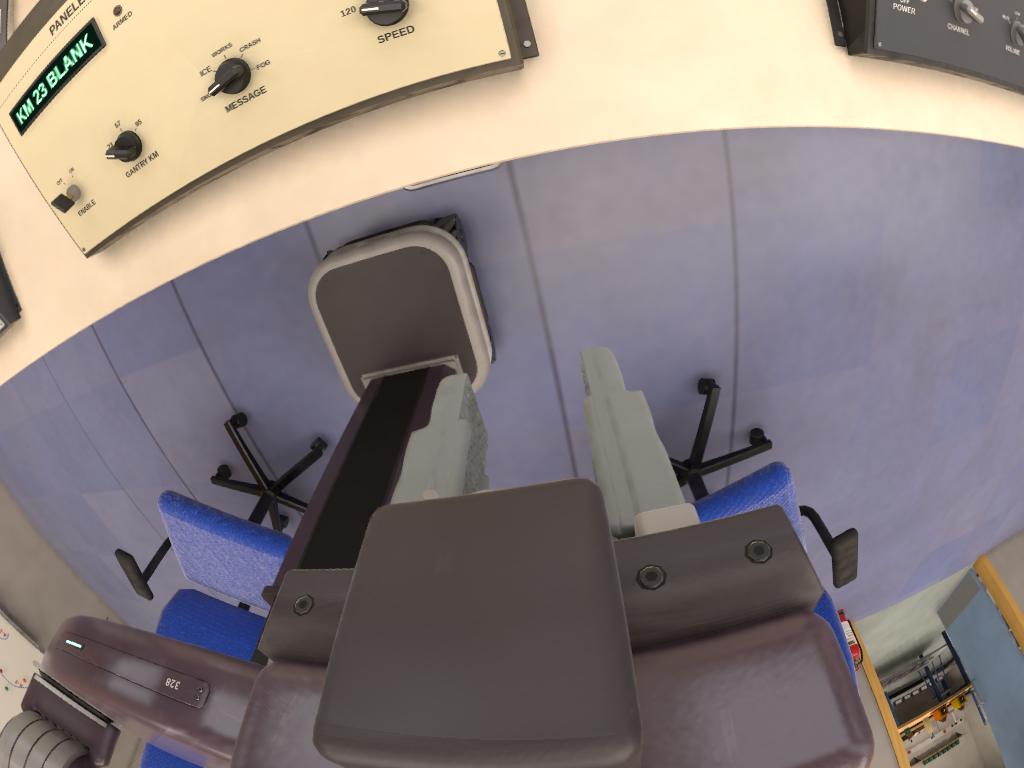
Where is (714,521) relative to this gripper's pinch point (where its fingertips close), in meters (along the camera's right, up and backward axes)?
(0.027, -0.019, 0.090)

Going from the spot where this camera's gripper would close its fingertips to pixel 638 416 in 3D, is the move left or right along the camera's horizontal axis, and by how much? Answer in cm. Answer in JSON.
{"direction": "right", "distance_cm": 2.5}

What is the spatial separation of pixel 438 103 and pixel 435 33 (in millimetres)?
84

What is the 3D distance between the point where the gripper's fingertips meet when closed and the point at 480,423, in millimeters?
20

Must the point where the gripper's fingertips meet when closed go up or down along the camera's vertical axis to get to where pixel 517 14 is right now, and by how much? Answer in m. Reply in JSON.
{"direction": "up", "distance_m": 0.358}

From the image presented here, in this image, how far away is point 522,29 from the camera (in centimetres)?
34.2

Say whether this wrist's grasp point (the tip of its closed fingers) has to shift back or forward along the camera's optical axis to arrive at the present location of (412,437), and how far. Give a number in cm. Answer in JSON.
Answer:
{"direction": "back", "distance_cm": 3.1}

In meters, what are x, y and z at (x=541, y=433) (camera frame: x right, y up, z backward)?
(0.100, -0.167, -1.524)

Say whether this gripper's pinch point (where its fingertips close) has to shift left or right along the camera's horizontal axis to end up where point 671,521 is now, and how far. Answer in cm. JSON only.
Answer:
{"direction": "right", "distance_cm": 2.4}

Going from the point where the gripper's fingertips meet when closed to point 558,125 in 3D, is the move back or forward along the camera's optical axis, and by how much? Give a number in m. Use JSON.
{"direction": "forward", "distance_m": 0.238}

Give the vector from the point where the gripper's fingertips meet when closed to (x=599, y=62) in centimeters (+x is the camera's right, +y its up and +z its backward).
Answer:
(7.9, 31.8, -20.2)

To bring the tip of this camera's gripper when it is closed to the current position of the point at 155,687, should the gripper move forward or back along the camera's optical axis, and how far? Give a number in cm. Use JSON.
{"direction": "forward", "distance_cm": 3.8}

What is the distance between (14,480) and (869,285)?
17.557 feet

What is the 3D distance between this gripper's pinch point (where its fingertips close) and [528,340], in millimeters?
1196

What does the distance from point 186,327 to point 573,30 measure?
157.5 cm

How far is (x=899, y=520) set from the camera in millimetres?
1859

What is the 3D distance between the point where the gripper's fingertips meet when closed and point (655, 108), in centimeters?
38.4

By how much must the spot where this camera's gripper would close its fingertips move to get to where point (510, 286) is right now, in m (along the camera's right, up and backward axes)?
(-0.011, 0.279, -1.102)

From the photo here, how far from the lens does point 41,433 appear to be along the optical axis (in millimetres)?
1655

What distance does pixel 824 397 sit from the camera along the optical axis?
56.49 inches
